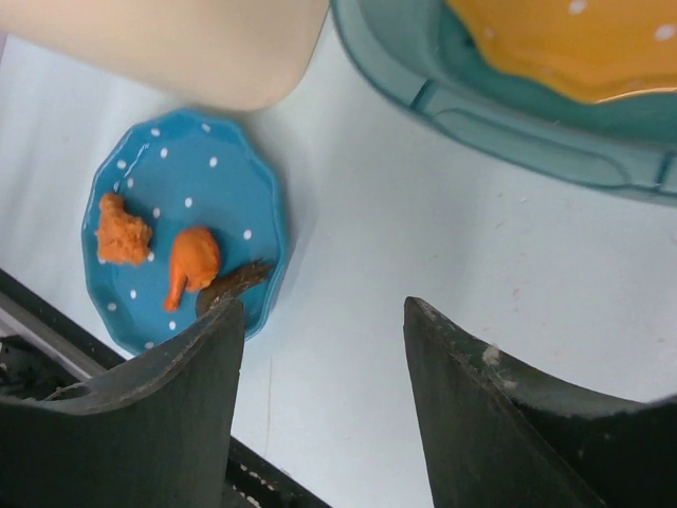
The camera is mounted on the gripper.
### If I'm looking through this camera, how far away is the point at x=65, y=406? Reply in plain English.
5.9 cm, roughly.

### what is distance of the point at x=610, y=88 to the camera
Reply in plain English.
It's about 23.4 cm away.

### What's the length of the vector from the point at x=515, y=415 to the point at x=34, y=332? Reply in plain English.
49.9 cm

### How far is the point at x=65, y=406 from the point at x=300, y=334? Reply in plain English.
26.5 cm

### Could you estimate how far the point at x=300, y=334 is from the camera? Reply in plain English.
About 32.1 cm from the camera.

### Is distance camera to the point at x=515, y=415 smaller than 3.5 cm? Reply YES or NO.
NO

